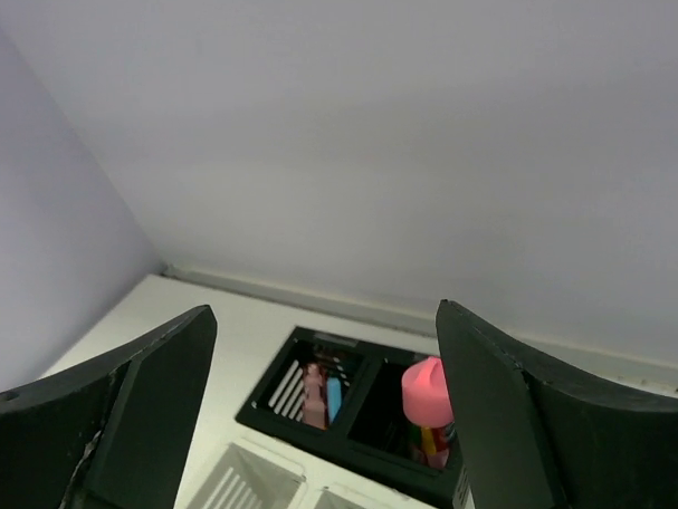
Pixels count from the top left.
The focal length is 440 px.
Is the surface at <307, 147> less than 30cm out from the lens?
No
Estimate the distance from the camera to the surface at <362, 329>. Answer in cm. A rough figure will do.
58
How far is the surface at <362, 329> to the surface at <376, 240> in cm? A rough figure will do.
12
Given 100cm, is the surface at <376, 240> nearer the camera than that?
Yes
Distance from the surface at <276, 116> to the surface at <374, 232> in cm? A rough figure will do.
18
Now find how far the surface at <448, 157> is from the surface at <307, 147>. Answer in cm. A rough figure will do.
16
